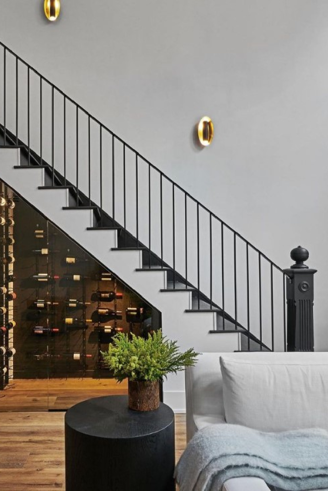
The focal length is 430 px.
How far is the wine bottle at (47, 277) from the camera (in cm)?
382.6
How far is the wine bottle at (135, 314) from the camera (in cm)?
391.4
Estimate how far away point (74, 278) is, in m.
3.854
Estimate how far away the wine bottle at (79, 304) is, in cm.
385.0
